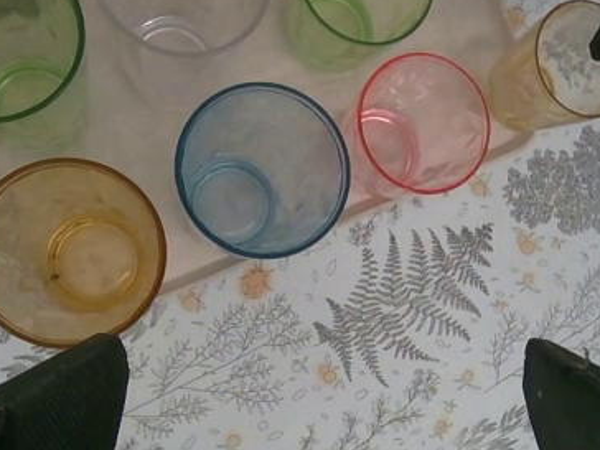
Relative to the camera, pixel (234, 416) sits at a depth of 43 centimetres.
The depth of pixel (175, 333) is 43 centimetres.
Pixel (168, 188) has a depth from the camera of 43 centimetres.
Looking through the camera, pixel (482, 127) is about 39 centimetres away.
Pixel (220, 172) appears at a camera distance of 44 centimetres.
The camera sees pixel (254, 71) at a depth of 45 centimetres.
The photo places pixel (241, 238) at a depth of 44 centimetres.
